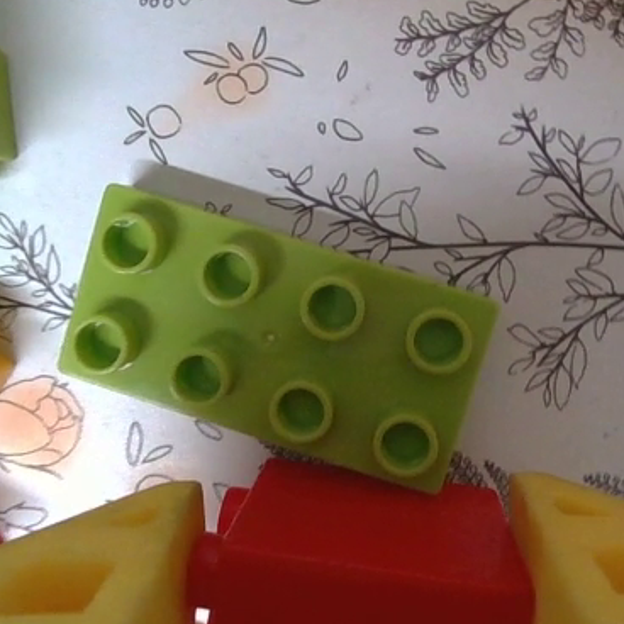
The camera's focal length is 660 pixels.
required jaw opening for the green brick at pixel <280, 336> (mm) ... 30
the green brick at pixel <280, 336> overall length (mm) ... 63
the red brick at pixel <365, 599> compared to the green brick at pixel <280, 336>, nearer ... red brick
